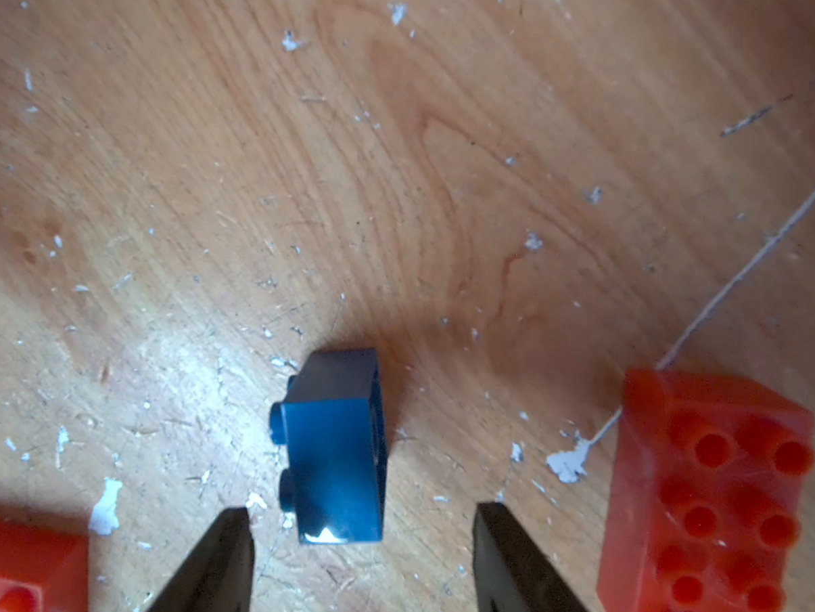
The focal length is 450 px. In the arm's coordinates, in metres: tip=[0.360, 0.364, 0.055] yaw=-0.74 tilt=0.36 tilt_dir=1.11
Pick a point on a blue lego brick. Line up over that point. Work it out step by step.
Blue lego brick: pixel (329, 418)
Spot straight below the gripper: (367, 515)
Offset right in the image ≈ -0.008 m
Offset up in the image ≈ 0.020 m
Image right, in the arm's axes = (cos(yaw), sin(yaw)) = (cos(-0.74), sin(-0.74)) = (0.738, -0.674)
Image up, in the arm's axes = (-sin(yaw), cos(yaw)) = (0.674, 0.738)
Move = offset right × image right + offset up × image up = -0.008 × (0.738, -0.674) + 0.020 × (0.674, 0.738) = (0.008, 0.020) m
Goal = tip + move = (0.360, 0.364) + (0.008, 0.020) = (0.368, 0.384) m
Distance to move = √(0.008² + 0.020²) = 0.022 m
Lined up to begin with (within 0.02 m)? 0.022 ≥ 0.02, so no
